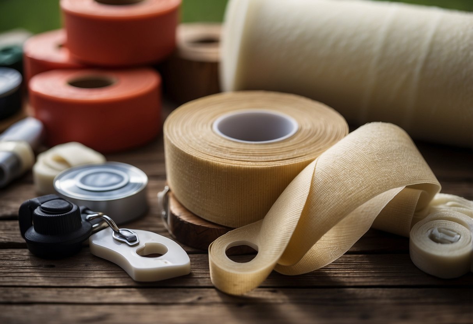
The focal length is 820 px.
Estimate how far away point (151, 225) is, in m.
0.433
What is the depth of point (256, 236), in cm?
39.5
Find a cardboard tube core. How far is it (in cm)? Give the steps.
Location: (255, 126)
Edges: (212, 126), (298, 126)
Span in pixels = 298 - 212 = 86 px
True span ≈ 4.8 cm
Depth = focal length · true span / span in pixels = 820 · 4.8 / 86 = 45.8 cm
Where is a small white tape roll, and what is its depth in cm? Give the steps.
Location: (61, 163)
Edges: (33, 178), (90, 148)
Span in pixels = √((90 - 33)² + (178 - 148)²) = 64 px
True span ≈ 3.7 cm
Depth = focal length · true span / span in pixels = 820 · 3.7 / 64 = 47.4 cm
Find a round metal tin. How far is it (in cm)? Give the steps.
Location: (106, 189)
Edges: (55, 179), (146, 197)
Span in pixels = √((146 - 55)² + (197 - 179)²) = 93 px
True span ≈ 5.0 cm
Depth = focal length · true span / span in pixels = 820 · 5.0 / 93 = 44.1 cm
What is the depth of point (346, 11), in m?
0.500
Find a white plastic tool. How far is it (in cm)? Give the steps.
Location: (141, 253)
Edges: (89, 238), (190, 268)
Span in pixels = √((190 - 89)² + (268 - 238)²) = 105 px
True span ≈ 5.1 cm
Depth = focal length · true span / span in pixels = 820 · 5.1 / 105 = 39.8 cm
